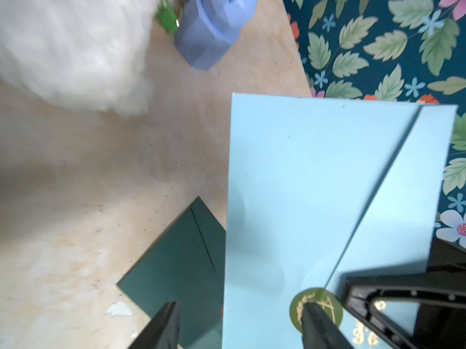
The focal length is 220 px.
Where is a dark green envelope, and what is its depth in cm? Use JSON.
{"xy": [178, 272], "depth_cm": 21.5}
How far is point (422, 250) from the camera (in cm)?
10.6
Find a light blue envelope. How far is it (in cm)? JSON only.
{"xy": [326, 214], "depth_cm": 10.8}
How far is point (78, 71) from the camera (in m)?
0.14
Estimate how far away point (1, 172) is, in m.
0.15
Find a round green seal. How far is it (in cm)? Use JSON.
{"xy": [318, 295], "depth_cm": 11.1}
